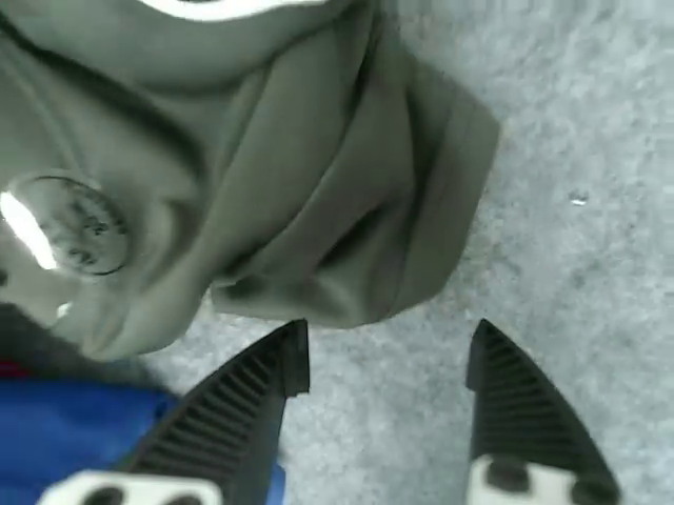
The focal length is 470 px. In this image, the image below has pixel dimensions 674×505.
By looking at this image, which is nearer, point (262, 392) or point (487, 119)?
point (262, 392)

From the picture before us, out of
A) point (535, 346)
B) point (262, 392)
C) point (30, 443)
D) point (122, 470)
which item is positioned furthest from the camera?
point (535, 346)

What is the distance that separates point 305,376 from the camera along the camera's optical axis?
0.12 m

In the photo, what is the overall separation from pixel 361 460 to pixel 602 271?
0.11 metres

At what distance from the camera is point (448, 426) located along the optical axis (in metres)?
0.17

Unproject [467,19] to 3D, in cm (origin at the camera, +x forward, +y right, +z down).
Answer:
(13.9, 3.9, -6.8)

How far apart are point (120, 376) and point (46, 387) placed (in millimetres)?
27

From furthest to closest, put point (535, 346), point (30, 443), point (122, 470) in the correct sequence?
point (535, 346) → point (30, 443) → point (122, 470)

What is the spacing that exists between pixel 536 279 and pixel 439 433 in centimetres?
6.5

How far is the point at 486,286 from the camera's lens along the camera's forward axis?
0.16 meters

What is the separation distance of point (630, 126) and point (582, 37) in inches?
1.19

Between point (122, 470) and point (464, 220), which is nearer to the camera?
point (122, 470)

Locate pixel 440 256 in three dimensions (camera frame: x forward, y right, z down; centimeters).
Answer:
(15.3, 3.4, 0.1)

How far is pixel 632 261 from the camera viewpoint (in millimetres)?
152

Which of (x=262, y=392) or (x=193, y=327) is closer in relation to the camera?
(x=262, y=392)

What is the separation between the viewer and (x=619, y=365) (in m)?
0.16

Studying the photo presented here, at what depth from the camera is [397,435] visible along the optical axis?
17.2cm

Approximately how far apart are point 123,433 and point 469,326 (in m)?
0.12

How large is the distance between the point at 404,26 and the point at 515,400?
107mm

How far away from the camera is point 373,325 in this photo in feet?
0.53

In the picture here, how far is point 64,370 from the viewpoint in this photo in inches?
6.83

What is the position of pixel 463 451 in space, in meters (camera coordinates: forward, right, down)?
(0.172, 0.046, 0.072)

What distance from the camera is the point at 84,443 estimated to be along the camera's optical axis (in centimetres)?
14.3
